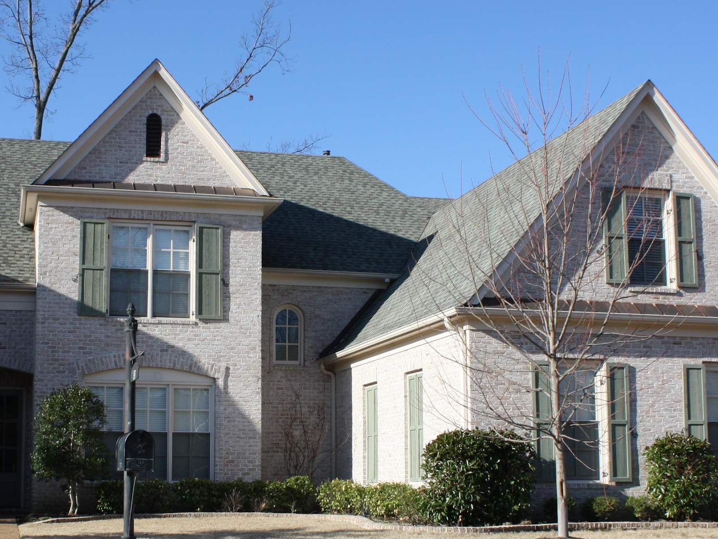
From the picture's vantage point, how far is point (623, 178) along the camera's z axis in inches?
761

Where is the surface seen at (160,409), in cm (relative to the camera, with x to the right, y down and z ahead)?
(-373, 263, 1951)

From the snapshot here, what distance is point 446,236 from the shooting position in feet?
71.5

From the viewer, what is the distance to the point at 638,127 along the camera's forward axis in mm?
19622

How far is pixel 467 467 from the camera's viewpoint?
15.8 meters

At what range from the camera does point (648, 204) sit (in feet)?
63.8

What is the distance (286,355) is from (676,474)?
8137 millimetres

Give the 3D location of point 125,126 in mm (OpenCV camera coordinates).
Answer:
(-4436, -2728, 19937)

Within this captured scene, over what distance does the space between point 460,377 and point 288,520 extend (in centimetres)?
370

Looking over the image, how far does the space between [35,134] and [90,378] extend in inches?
542

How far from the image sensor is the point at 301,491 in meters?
19.3

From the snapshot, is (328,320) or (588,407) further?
(328,320)

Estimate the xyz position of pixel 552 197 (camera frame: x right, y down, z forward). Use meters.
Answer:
(2.72, -1.01, 15.56)

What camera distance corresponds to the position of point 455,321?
1713 cm

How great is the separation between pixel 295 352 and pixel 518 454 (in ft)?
22.8

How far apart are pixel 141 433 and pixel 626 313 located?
12.2m

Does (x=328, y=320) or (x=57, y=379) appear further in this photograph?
(x=328, y=320)

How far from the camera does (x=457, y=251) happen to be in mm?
20040

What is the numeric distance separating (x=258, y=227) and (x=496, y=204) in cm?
455

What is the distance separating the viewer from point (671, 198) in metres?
19.5
